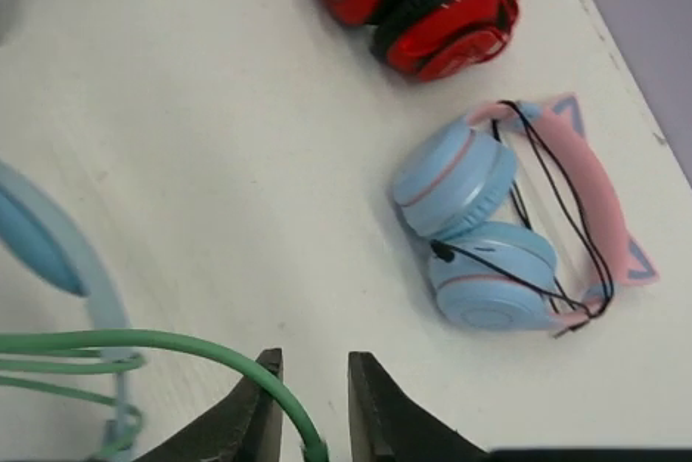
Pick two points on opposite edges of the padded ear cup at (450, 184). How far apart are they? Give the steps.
Real size ≈ 7.7 cm
Endpoints: (410, 225), (495, 140)
Size in the image = √((495 - 410)² + (225 - 140)²) = 120 px
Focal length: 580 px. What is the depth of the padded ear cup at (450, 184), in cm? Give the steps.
Depth = focal length × real size / size in the image = 580 × 7.7 / 120 = 37.2 cm
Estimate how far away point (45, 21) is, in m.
0.35
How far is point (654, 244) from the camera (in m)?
0.51
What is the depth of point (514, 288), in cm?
35.5
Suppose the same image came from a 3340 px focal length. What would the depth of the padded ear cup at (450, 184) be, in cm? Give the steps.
Depth = focal length × real size / size in the image = 3340 × 7.7 / 120 = 214.3 cm
